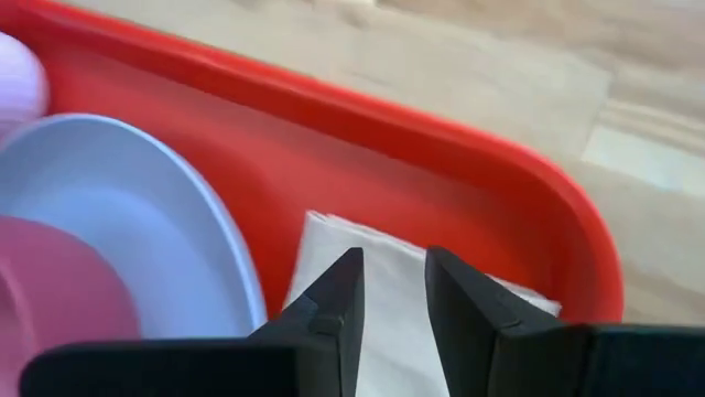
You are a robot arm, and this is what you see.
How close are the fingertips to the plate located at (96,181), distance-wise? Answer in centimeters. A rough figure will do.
22
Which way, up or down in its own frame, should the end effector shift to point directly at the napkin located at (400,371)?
down
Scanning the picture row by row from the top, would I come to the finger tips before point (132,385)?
yes
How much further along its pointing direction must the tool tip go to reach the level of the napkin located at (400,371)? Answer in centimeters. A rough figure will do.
4
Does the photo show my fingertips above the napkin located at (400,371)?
yes
